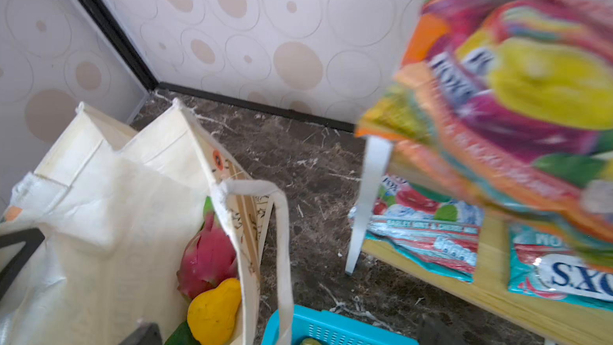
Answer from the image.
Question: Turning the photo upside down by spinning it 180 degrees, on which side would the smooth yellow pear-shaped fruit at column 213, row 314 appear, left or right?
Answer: Right

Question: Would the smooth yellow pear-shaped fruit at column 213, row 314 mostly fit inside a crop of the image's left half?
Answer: Yes

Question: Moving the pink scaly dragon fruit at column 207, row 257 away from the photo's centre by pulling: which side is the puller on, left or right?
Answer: Left

